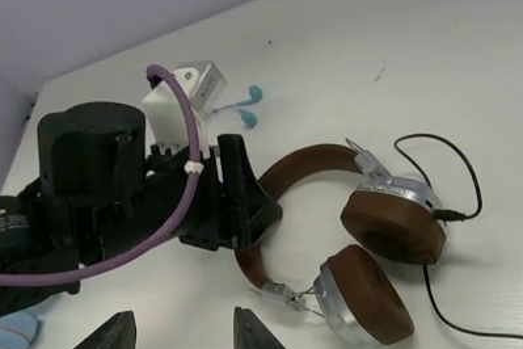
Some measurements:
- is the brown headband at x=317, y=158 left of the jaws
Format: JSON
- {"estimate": false}
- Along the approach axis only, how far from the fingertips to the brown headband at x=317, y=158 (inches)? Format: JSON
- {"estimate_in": 11.9}
